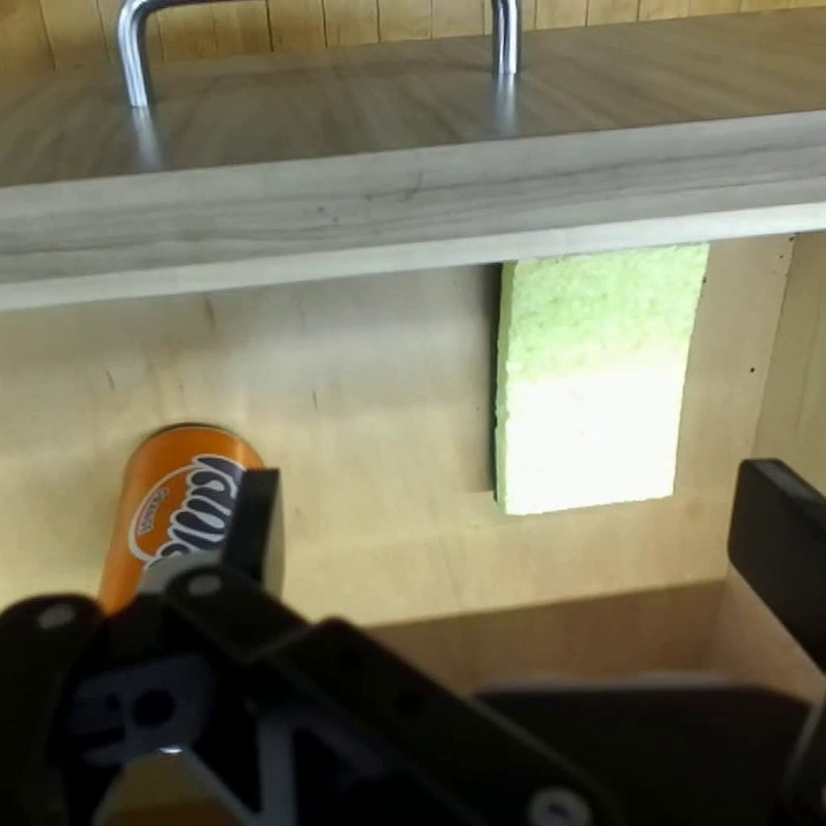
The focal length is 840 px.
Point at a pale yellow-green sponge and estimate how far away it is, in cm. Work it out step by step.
Location: (595, 308)
Opposite edges: (497, 377), (684, 380)
Size in pixels = √((684 - 497)² + (380 - 377)²) = 187 px
Real size ≈ 7.0 cm
Distance = focal length · real size / size in pixels = 840 · 7.0 / 187 = 31.4 cm
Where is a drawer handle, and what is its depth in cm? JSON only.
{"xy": [131, 53], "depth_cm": 22.0}
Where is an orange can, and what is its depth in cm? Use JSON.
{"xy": [192, 460], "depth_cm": 29.5}
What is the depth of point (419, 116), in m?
0.194
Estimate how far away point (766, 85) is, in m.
0.199
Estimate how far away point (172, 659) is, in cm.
10.5
